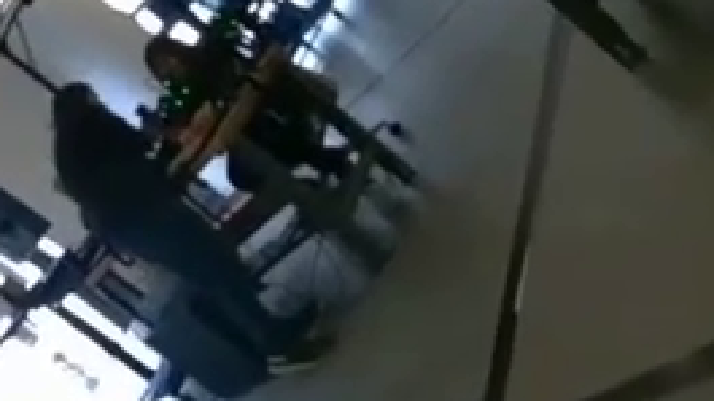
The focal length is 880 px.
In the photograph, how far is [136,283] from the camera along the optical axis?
4.07m

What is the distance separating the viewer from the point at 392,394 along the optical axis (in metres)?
2.72

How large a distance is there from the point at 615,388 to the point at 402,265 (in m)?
1.43

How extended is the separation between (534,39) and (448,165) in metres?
0.66

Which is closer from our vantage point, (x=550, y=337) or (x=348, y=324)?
(x=550, y=337)

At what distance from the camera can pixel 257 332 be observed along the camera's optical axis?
3.62m

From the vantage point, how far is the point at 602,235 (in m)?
2.50

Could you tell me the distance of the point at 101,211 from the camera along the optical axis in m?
3.40

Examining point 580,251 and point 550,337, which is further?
point 580,251

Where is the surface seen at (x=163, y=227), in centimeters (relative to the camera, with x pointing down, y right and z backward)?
(10.4, -77.7, -346.0)

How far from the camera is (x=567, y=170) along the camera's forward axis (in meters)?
2.91

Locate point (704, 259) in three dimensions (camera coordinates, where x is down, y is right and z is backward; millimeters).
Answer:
(138, 735, -2100)

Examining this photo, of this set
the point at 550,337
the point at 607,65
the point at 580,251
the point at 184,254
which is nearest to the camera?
the point at 550,337

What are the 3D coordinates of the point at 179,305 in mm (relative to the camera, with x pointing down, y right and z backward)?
(441, -749, -3632)

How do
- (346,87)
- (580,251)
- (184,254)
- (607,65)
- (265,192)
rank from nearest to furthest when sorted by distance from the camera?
(580,251)
(607,65)
(184,254)
(265,192)
(346,87)

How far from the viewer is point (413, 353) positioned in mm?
2802

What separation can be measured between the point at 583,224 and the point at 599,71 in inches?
32.20

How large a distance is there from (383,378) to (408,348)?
0.12 meters

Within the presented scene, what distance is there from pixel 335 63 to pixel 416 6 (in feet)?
1.66

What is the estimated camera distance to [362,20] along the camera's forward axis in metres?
4.75

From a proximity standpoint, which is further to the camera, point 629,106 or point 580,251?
point 629,106

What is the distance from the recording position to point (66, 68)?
445.7 centimetres

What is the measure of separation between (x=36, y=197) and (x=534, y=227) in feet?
8.61
